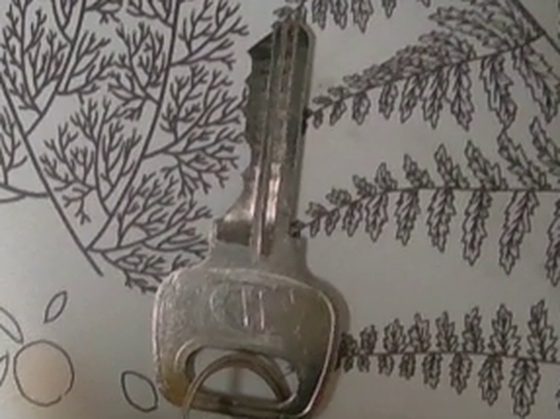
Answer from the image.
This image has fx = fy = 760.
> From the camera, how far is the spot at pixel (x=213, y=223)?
102 mm
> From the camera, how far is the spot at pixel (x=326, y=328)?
102 mm
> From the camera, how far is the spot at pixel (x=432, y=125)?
102 mm
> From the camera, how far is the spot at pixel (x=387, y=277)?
103 mm
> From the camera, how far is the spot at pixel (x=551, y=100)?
102 mm
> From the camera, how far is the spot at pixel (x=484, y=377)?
103 mm
